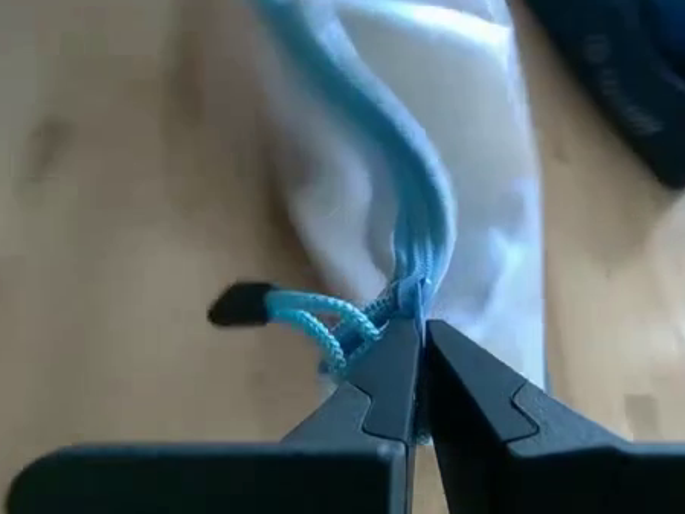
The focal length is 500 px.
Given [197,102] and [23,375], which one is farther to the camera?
[197,102]

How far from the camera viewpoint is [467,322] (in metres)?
0.180

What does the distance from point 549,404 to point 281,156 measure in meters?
0.184

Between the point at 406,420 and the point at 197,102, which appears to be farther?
the point at 197,102

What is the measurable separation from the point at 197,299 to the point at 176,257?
19mm

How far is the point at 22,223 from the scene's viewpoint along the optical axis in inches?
6.81

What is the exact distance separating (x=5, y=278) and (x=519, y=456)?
17.0 cm

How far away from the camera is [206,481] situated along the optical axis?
0.114 feet

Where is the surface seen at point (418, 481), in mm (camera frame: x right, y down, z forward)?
(35, 101, 221)

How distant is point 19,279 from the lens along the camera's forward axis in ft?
0.547

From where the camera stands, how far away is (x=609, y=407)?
0.314 meters

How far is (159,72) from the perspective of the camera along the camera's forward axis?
8.65 inches

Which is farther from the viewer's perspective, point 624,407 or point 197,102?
point 624,407

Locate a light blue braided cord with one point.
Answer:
(315, 325)

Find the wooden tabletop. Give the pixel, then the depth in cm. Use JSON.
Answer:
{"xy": [57, 211], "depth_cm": 18.0}

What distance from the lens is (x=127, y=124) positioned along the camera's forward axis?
204 mm

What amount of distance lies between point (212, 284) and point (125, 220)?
0.040m

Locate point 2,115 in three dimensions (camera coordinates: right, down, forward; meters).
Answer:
(-0.119, -0.050, 0.181)

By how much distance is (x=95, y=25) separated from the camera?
21.1 cm

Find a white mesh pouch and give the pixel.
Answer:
(455,150)
